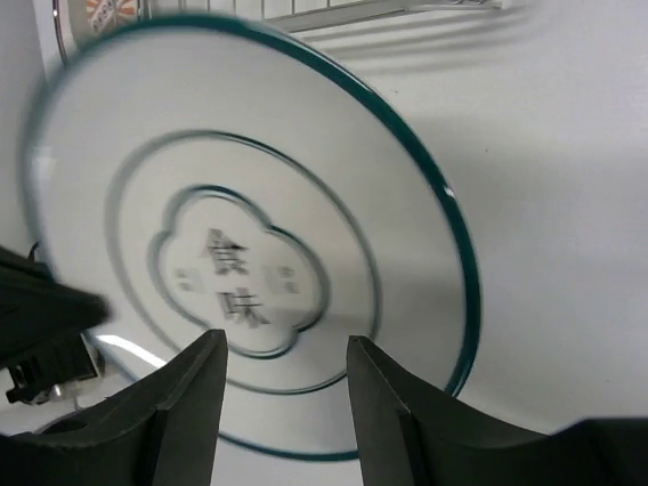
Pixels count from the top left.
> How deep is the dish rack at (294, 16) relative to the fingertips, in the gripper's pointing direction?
10.8 in more.
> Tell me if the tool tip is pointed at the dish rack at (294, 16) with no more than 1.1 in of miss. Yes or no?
Yes
